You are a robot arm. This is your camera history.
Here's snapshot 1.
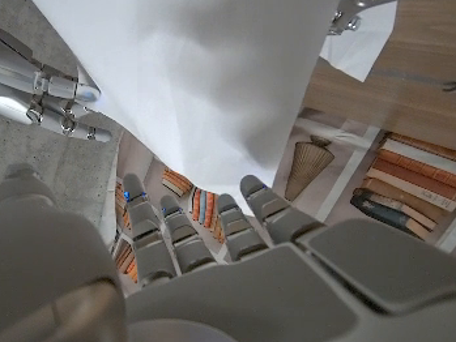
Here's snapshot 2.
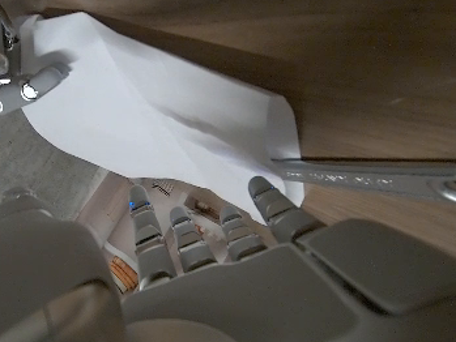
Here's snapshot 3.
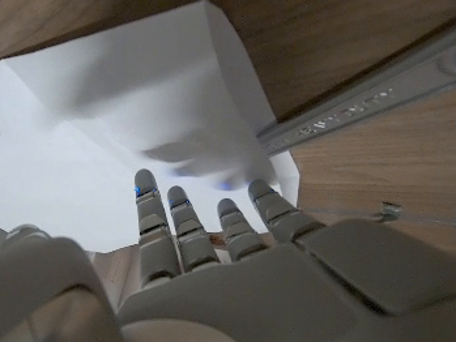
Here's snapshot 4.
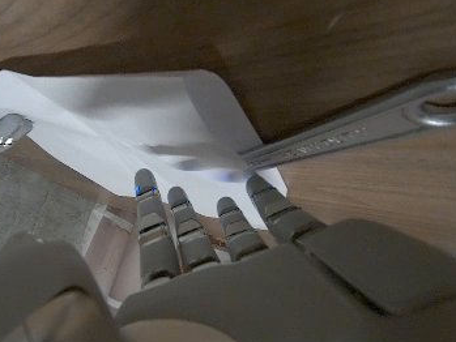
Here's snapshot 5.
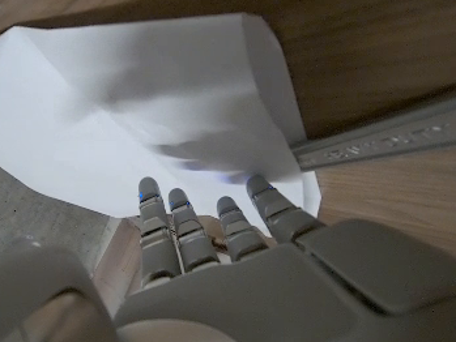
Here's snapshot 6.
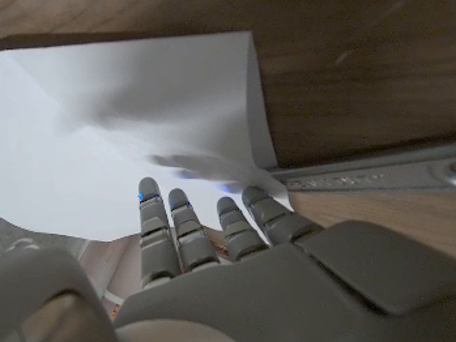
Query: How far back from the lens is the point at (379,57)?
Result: 9.3 centimeters
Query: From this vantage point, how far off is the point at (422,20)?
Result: 8.1 centimeters
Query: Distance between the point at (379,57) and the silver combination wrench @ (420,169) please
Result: 4.7 centimeters
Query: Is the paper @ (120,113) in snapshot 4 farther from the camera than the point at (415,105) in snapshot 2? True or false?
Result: true
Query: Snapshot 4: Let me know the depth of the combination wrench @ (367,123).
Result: 14.1 centimeters
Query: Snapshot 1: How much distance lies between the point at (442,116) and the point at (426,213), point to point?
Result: 19.6 centimeters
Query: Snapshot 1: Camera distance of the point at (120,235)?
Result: 94.8 centimeters
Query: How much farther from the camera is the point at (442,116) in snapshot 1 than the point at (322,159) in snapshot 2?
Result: 23.7 centimeters
